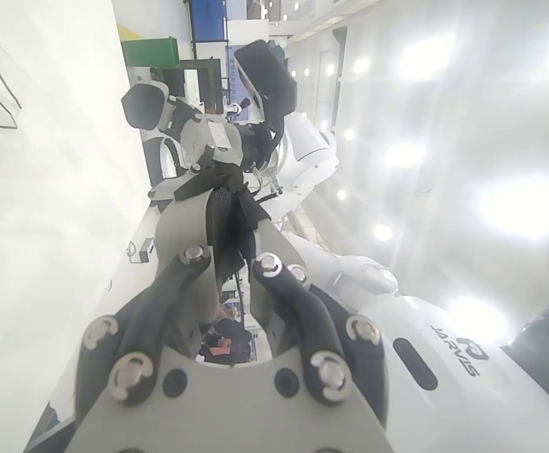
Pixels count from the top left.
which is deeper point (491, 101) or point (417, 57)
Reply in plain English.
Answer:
Comparing point (491, 101) with point (417, 57), the object at greater depth is point (417, 57).
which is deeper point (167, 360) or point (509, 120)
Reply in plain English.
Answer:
Comparing point (167, 360) with point (509, 120), the object at greater depth is point (509, 120).
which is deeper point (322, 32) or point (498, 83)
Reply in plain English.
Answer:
Comparing point (322, 32) with point (498, 83), the object at greater depth is point (322, 32).
